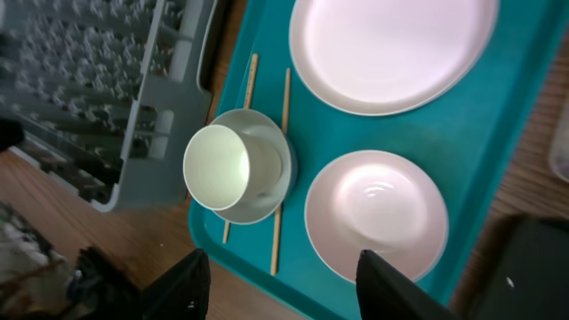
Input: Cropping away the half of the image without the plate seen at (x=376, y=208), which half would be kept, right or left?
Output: Right.
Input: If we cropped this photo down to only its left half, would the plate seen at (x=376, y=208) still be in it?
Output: No.
